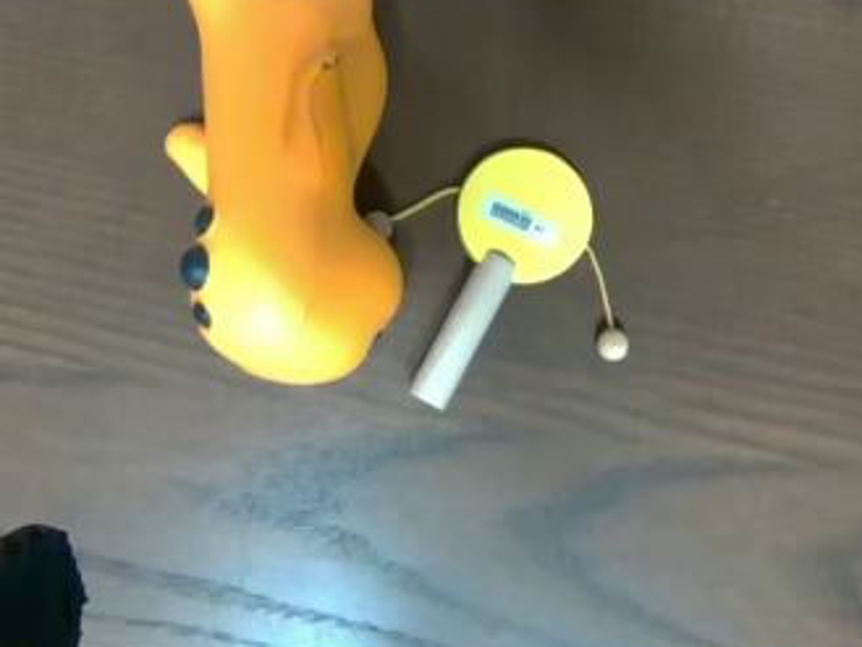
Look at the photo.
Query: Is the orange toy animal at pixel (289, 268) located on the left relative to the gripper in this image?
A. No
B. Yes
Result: B
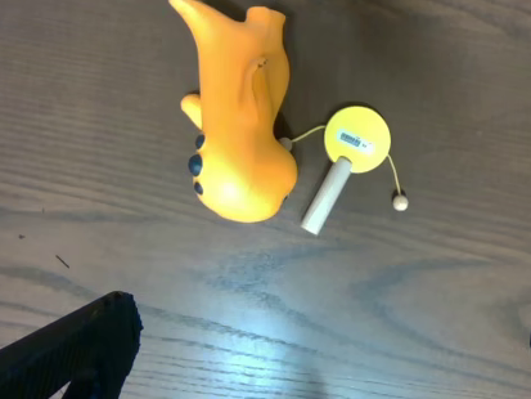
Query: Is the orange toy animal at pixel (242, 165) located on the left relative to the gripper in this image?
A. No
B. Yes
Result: B
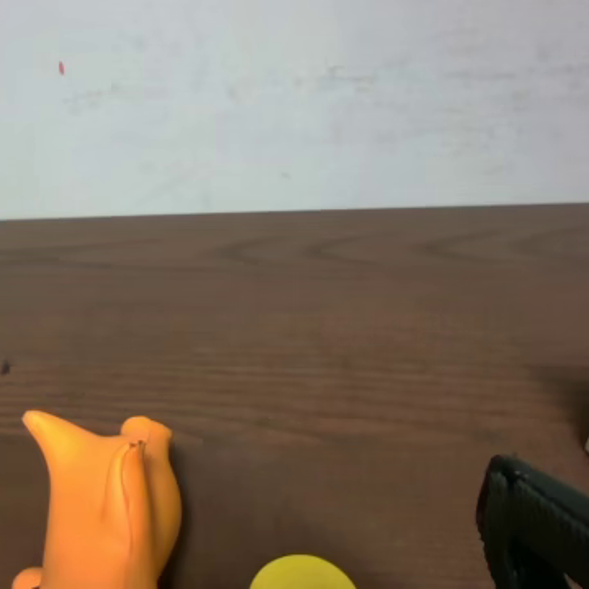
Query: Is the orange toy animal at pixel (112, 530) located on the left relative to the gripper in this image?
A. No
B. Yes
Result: B
